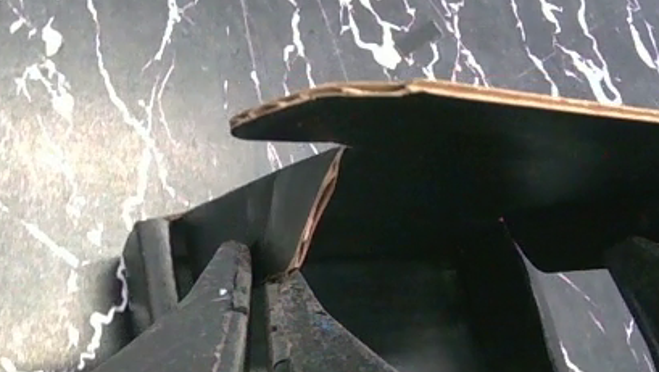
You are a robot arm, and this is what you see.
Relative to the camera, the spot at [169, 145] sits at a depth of 0.22 metres.
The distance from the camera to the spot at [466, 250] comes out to 0.25 metres.
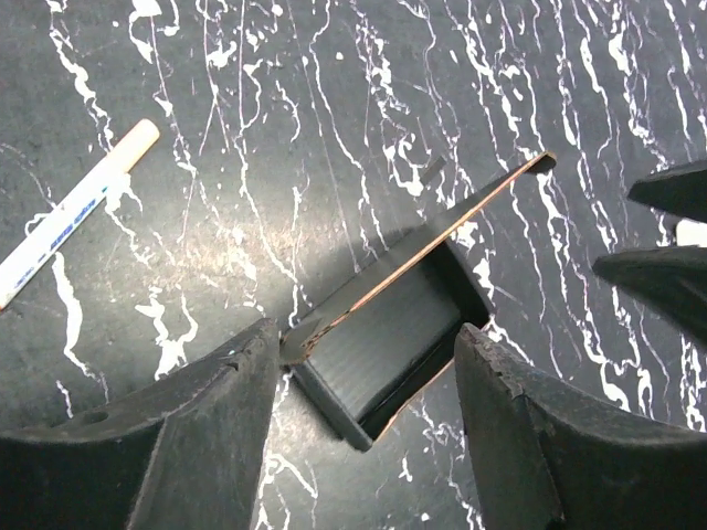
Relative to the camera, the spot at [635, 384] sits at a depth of 0.42 metres.
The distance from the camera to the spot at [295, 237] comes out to 0.30 metres.
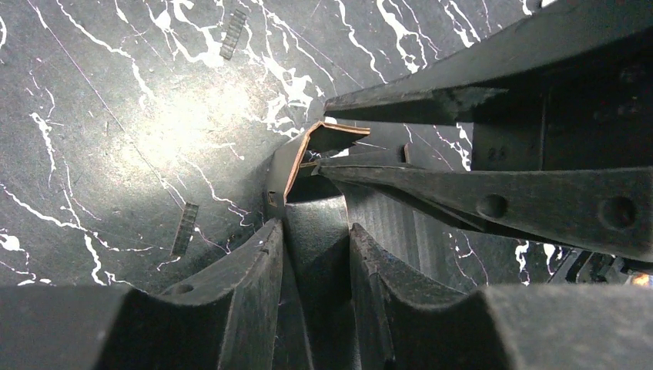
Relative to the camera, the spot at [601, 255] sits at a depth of 0.35 metres.
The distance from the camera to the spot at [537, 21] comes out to 0.10 metres.
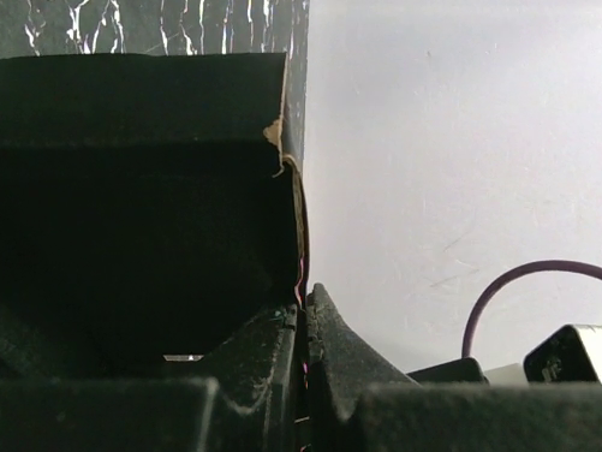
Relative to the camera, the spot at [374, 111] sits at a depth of 0.69 metres.
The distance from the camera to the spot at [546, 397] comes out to 0.03 metres.
